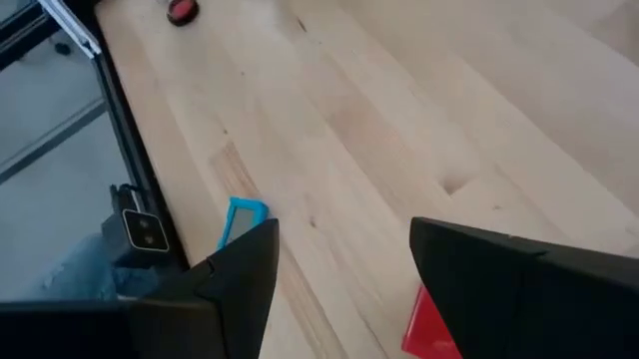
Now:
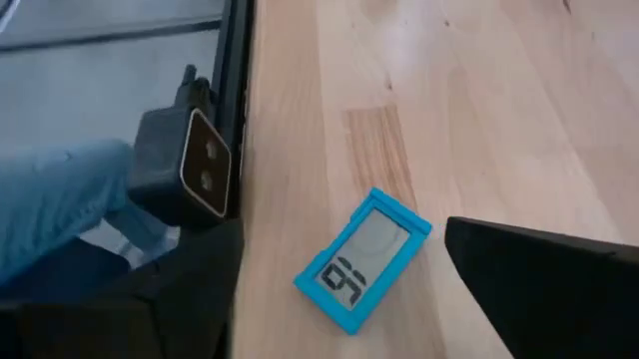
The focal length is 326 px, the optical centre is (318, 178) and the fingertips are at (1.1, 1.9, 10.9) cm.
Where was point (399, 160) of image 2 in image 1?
[243, 172]
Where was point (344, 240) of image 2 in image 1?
[228, 229]
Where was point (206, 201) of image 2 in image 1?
[154, 248]
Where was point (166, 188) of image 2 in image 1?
[129, 254]
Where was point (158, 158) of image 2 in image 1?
[118, 242]
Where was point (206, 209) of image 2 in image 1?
[156, 252]
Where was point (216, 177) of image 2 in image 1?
[153, 233]
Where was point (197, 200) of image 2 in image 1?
[148, 250]
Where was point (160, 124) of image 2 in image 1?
[110, 227]
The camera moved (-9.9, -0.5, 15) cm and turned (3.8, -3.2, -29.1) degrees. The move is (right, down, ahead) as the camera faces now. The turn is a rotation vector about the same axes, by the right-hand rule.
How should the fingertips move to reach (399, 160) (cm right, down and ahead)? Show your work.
Match in image 1: (243, 172)
Lens distortion: small
Corrected for the turn = (243, 172) rotated by (-3.8, 3.2, 29.1) degrees = (268, 162)
Shift in x = 268 − 399 = -131 px
Pixels from centre = 268 − 318 = -50 px
Depth = (focal length × move right − pixels from centre × move ahead) ÷ shift = (326 × (-9.9) − (-50) × 15) ÷ (-131) = (-3227.4 − (-750)) ÷ (-131) = -2477.4 ÷ (-131) = 18.9 cm
Right of the camera = (x − centre x) × depth ÷ focal length = (399 − 318) × 18.9 ÷ 326 = 4.7 cm
Down from the camera = (y − centre y) × depth ÷ focal length = (160 − 178) × 18.9 ÷ 326 = -1.0 cm
Offset = (right, down, depth) − fingertips = (4.7, -1.0, 18.9) − (1.1, 1.9, 10.9) = (3.6, -2.9, 8.0) cm
Between the fingers? no
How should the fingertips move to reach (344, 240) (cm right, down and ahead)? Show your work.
Match in image 1: (228, 229)
Lens distortion: small
Corrected for the turn = (228, 229) rotated by (-3.8, 3.2, 29.1) degrees = (227, 204)
Shift in x = 227 − 344 = -117 px
Pixels from centre = 227 − 318 = -91 px
Depth = (focal length × move right − pixels from centre × move ahead) ÷ shift = (326 × (-9.9) − (-91) × 15) ÷ (-117) = (-3227.4 − (-1365)) ÷ (-117) = -1862.4 ÷ (-117) = 15.9 cm
Right of the camera = (x − centre x) × depth ÷ focal length = (344 − 318) × 15.9 ÷ 326 = 1.3 cm
Down from the camera = (y − centre y) × depth ÷ focal length = (240 − 178) × 15.9 ÷ 326 = 3.0 cm
Offset = (right, down, depth) − fingertips = (1.3, 3.0, 15.9) − (1.1, 1.9, 10.9) = (0.2, 1.1, 5.0) cm
Between the fingers? no
